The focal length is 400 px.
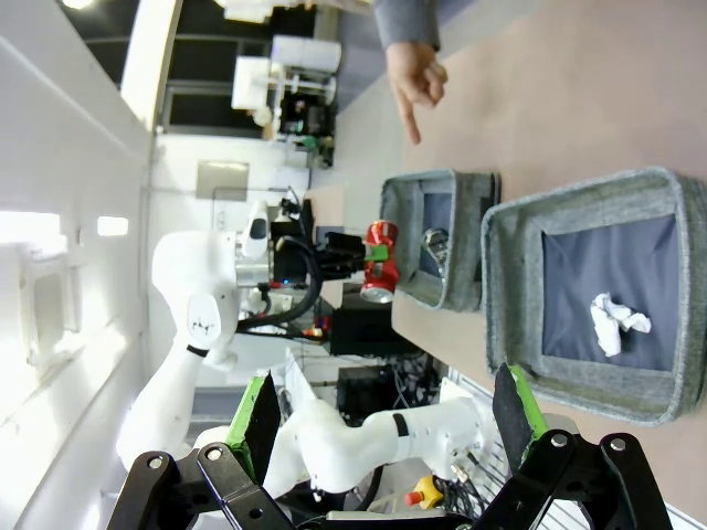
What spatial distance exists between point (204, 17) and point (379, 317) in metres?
5.18

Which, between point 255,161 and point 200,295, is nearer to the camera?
point 200,295

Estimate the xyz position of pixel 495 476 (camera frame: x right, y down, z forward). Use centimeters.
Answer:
(28.6, 41.9, 73.0)

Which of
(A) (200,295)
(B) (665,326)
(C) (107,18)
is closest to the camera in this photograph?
(B) (665,326)

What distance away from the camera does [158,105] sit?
4.81 meters

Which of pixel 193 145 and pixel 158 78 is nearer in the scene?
pixel 158 78

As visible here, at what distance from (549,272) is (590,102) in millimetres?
223

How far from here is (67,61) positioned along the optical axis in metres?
2.26

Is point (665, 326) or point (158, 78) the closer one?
point (665, 326)

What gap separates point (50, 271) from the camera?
96.48 inches

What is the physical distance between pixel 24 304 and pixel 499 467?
280.8 cm

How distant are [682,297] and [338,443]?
24.28 inches

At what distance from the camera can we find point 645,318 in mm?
329

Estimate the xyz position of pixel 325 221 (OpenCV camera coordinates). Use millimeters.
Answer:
(-174, -288, 2166)

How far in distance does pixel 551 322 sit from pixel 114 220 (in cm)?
485.3

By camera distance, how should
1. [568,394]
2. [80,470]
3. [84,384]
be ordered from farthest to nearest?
[84,384]
[80,470]
[568,394]

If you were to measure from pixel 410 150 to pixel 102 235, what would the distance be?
13.245 feet

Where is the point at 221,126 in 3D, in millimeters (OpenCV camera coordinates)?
(-1954, -2129, 5305)

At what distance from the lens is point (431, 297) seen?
0.71 metres

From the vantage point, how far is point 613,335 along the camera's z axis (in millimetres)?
345

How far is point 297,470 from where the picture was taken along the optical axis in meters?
0.71

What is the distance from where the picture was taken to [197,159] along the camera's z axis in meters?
5.47

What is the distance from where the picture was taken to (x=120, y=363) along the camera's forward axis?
4250 millimetres
